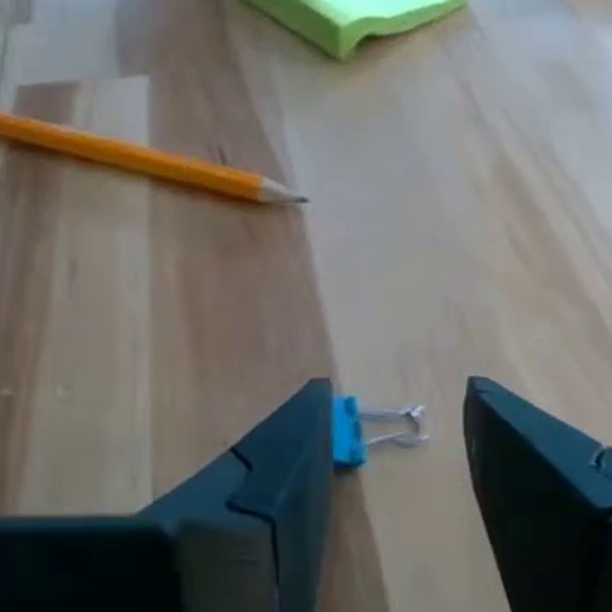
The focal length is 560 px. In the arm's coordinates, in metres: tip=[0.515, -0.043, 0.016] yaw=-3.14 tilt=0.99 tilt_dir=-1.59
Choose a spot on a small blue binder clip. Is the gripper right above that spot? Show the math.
Small blue binder clip: pixel (347, 432)
Going straight down, the gripper lands at: (397, 444)
Offset right in the image ≈ -0.012 m
Offset up in the image ≈ 0.001 m
Image right, in the arm's axes = (cos(yaw), sin(yaw)) = (cos(-3.14), sin(-3.14)) = (-1.000, -0.002)
Image up, in the arm's axes = (-sin(yaw), cos(yaw)) = (0.002, -1.000)
Move = offset right × image right + offset up × image up = -0.012 × (-1.000, -0.002) + 0.001 × (0.002, -1.000) = (0.012, -0.001) m
Target = tip + move = (0.515, -0.043) + (0.012, -0.001) = (0.527, -0.044) m
Distance to move = √(0.012² + (-0.001)²) = 0.012 m
Lined up (within 0.02 m)? 0.012 < 0.02, so yes
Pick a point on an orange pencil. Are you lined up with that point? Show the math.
Orange pencil: pixel (56, 133)
Going straight down, the gripper lands at: (397, 444)
Offset right in the image ≈ -0.103 m
Offset up in the image ≈ 0.093 m
Image right, in the arm's axes = (cos(yaw), sin(yaw)) = (cos(-3.14), sin(-3.14)) = (-1.000, -0.002)
Image up, in the arm's axes = (-sin(yaw), cos(yaw)) = (0.002, -1.000)
Move = offset right × image right + offset up × image up = -0.103 × (-1.000, -0.002) + 0.093 × (0.002, -1.000) = (0.103, -0.093) m
Target = tip + move = (0.515, -0.043) + (0.103, -0.093) = (0.618, -0.136) m
Distance to move = √(0.103² + (-0.093)²) = 0.139 m
Lined up (within 0.02 m)? 0.139 ≥ 0.02, so no
